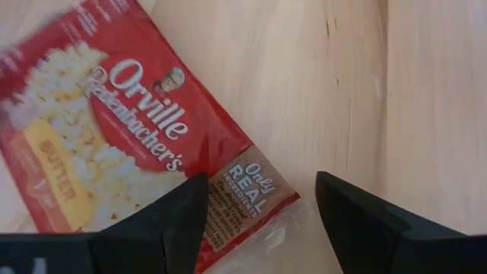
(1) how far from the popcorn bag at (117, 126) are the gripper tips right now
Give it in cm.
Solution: 7.5
